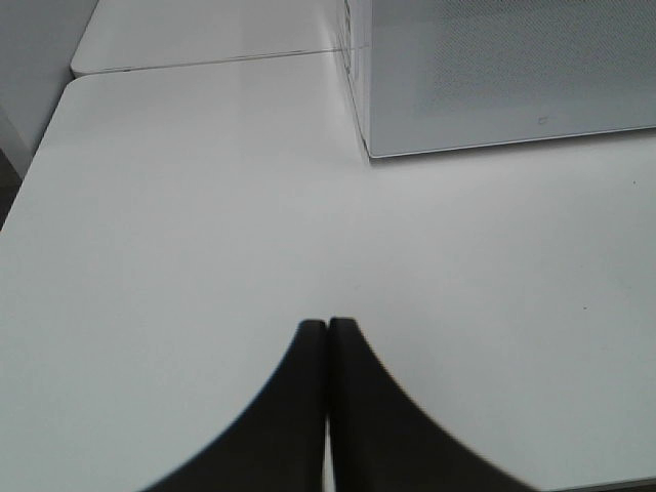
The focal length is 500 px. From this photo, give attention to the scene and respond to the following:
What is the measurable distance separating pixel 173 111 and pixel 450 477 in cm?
60.9

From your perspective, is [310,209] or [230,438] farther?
[310,209]

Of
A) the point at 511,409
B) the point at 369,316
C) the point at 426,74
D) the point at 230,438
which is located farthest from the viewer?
the point at 426,74

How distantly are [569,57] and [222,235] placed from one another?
1.145ft

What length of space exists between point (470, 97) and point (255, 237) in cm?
23.8

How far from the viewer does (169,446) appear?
1.143 ft

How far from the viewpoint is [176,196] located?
513 mm

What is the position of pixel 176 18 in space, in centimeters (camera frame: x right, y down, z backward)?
(-22.5, -30.9, -77.0)

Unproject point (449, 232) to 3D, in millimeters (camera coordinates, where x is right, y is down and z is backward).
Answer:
(112, 8, -460)

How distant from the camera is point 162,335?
40.7cm

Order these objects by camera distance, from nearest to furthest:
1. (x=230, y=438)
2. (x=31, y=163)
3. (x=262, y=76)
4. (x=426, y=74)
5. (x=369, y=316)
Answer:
(x=230, y=438)
(x=369, y=316)
(x=426, y=74)
(x=31, y=163)
(x=262, y=76)

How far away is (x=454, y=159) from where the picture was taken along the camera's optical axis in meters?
0.525

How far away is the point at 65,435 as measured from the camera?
358mm

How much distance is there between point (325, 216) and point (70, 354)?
0.794ft

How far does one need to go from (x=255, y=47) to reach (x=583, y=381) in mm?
564

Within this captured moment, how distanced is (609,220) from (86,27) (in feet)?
2.458

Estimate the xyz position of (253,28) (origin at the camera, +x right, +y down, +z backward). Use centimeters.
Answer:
(-10.5, -28.3, -73.5)

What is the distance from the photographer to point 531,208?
0.473 metres

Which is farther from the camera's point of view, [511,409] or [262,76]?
[262,76]

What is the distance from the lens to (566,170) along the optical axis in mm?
504

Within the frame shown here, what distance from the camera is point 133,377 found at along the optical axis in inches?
15.11

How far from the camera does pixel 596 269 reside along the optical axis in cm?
42.5

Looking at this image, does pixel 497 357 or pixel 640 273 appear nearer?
pixel 497 357
